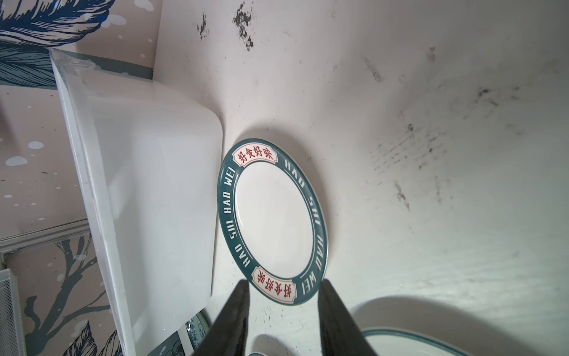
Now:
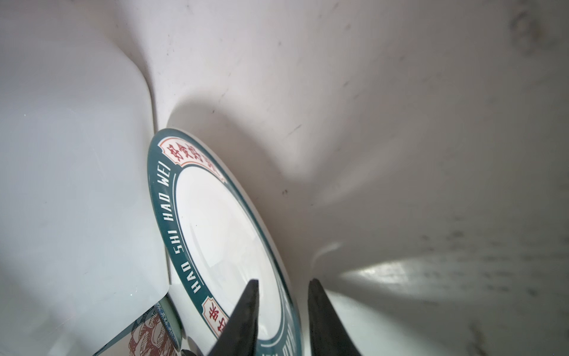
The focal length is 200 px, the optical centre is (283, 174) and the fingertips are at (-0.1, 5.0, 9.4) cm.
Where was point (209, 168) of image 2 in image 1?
[266, 158]
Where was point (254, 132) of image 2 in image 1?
[291, 132]
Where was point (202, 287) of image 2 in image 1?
[251, 261]
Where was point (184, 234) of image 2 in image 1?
[238, 222]
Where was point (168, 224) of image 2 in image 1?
[227, 216]
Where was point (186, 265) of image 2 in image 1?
[239, 247]
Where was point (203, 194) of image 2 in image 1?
[258, 183]
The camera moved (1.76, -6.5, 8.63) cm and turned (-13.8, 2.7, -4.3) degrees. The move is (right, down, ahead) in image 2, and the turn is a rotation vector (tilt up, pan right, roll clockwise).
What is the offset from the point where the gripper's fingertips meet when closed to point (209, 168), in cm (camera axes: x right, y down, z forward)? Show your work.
Same point in image 1: (266, 158)
Lens distortion: small
With the camera's turn undone = (266, 158) rotated by (13.8, -2.7, 4.3) degrees = (259, 106)
Parallax in y = 106 − 168 = -62 px
Pixels from centre = 106 − 174 = -68 px
Depth = (focal length × move down − pixels from centre × move ahead) ÷ parallax = (200 × (-6.5) − (-68) × 8.63) ÷ (-62) = (-1300 − (-586.84)) ÷ (-62) = -713.16 ÷ (-62) = 11.5 cm
Right of the camera = (x − centre x) × depth ÷ focal length = (209 − 283) × 11.5 ÷ 200 = -4.3 cm
Down from the camera = (y − centre y) × depth ÷ focal length = (168 − 174) × 11.5 ÷ 200 = -0.3 cm
Offset = (right, down, depth) − fingertips = (-4.3, -0.3, 11.5) − (-0.1, 5.0, 9.4) = (-4.2, -5.3, 2.1) cm
Between the fingers? no
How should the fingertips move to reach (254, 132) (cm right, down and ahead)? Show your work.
Same point in image 1: (291, 132)
Lens distortion: small
With the camera's turn undone = (291, 132) rotated by (13.8, -2.7, 4.3) degrees = (287, 78)
Parallax in y = 78 − 132 = -54 px
Pixels from centre = 78 − 174 = -96 px
Depth = (focal length × move down − pixels from centre × move ahead) ÷ parallax = (200 × (-6.5) − (-96) × 8.63) ÷ (-54) = (-1300 − (-828.48)) ÷ (-54) = -471.52 ÷ (-54) = 8.7 cm
Right of the camera = (x − centre x) × depth ÷ focal length = (254 − 283) × 8.7 ÷ 200 = -1.3 cm
Down from the camera = (y − centre y) × depth ÷ focal length = (132 − 174) × 8.7 ÷ 200 = -1.8 cm
Offset = (right, down, depth) − fingertips = (-1.3, -1.8, 8.7) − (-0.1, 5.0, 9.4) = (-1.2, -6.8, -0.7) cm
Between the fingers? no
